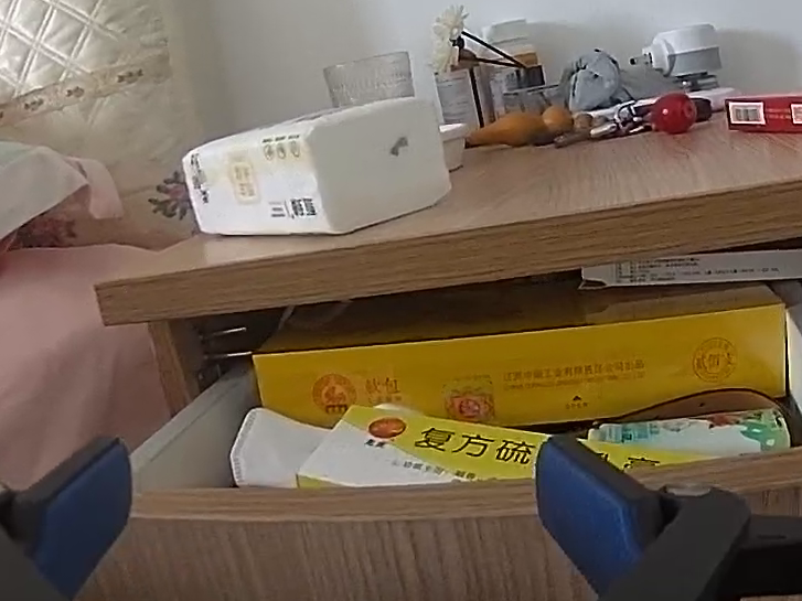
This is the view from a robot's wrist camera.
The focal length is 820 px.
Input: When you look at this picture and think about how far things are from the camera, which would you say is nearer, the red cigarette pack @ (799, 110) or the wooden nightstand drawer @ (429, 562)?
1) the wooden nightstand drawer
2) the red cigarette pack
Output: 1) the wooden nightstand drawer
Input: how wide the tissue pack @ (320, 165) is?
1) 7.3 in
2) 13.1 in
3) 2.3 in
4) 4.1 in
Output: 3) 2.3 in
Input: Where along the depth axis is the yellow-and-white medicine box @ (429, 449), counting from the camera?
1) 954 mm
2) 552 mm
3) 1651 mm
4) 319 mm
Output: 4) 319 mm
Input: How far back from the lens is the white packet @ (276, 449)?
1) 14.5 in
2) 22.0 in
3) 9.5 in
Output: 1) 14.5 in
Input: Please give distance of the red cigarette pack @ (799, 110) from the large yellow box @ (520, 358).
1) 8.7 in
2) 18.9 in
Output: 1) 8.7 in
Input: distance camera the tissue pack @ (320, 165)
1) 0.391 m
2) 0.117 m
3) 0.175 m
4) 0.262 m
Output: 1) 0.391 m
